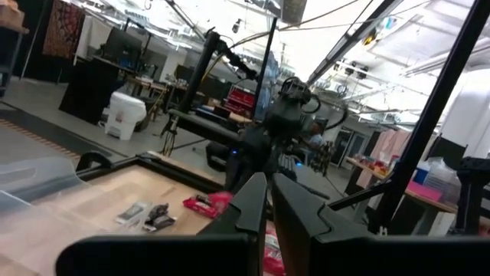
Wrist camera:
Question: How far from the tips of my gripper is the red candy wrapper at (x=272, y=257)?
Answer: about 0.45 meters

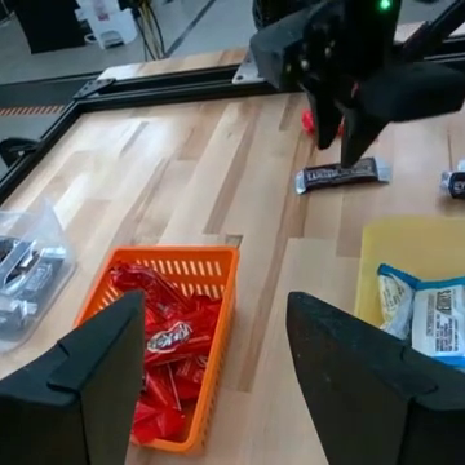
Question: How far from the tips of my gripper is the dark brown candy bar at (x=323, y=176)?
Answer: about 0.35 meters

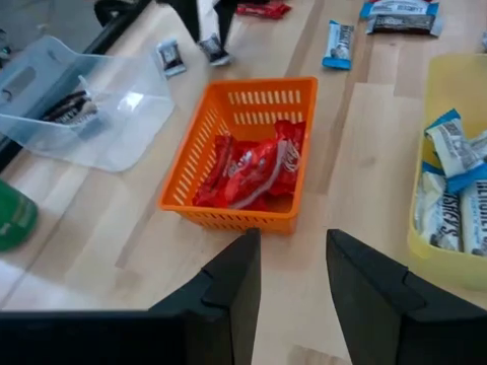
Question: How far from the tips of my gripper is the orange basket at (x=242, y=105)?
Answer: about 0.26 meters

